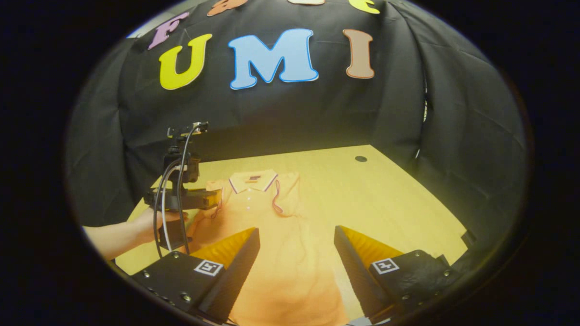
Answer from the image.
Would you say the surface at 260,268 or the shirt @ 281,246 is farther from the camera?
The shirt @ 281,246
Less than 1 m from the camera: is that where the surface at 249,133 is?
Yes
Compared with the surface at 301,268, is the surface at 306,66 farther from the camera?
Yes
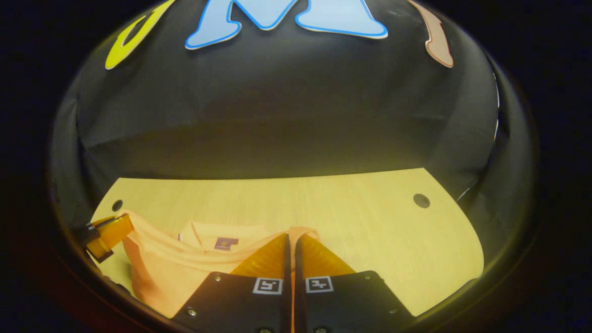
Would you say the surface at 187,194 or the light wooden table @ 371,233 is farther from the camera?
The surface at 187,194
Less than 0.8 m from the camera: is that where the surface at 340,190 is?
Yes
Compared with the surface at 353,102, is the surface at 274,200 farther from the camera?
Yes
